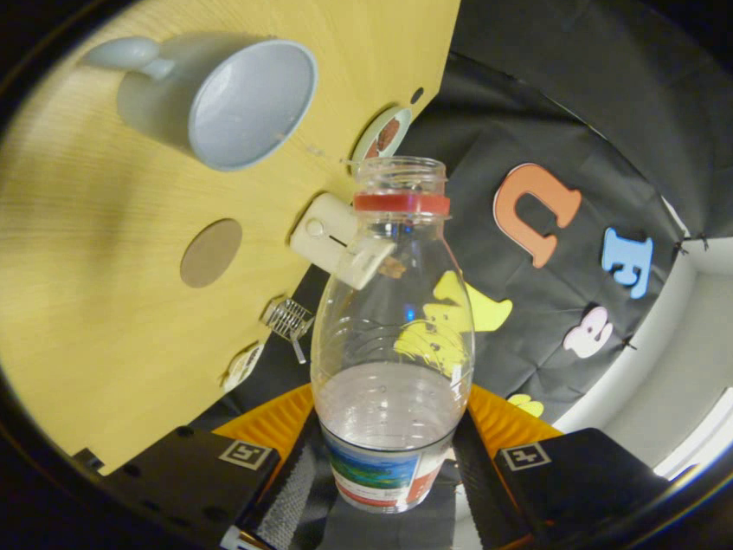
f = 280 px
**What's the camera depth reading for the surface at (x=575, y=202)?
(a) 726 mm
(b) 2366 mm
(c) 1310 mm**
a

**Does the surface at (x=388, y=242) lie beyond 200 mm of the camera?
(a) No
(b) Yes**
a

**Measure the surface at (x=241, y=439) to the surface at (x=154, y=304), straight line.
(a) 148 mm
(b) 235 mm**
b

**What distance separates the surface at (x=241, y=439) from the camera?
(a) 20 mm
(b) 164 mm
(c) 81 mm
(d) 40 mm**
c

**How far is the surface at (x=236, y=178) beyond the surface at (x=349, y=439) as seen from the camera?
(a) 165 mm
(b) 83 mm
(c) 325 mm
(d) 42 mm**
a

